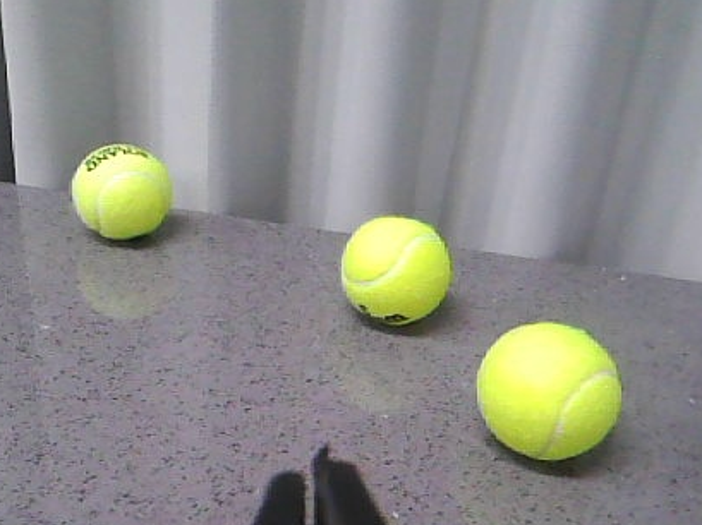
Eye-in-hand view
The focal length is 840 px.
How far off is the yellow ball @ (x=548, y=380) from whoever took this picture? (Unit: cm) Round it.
Around 39 cm

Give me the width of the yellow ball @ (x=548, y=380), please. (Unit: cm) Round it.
Around 7 cm

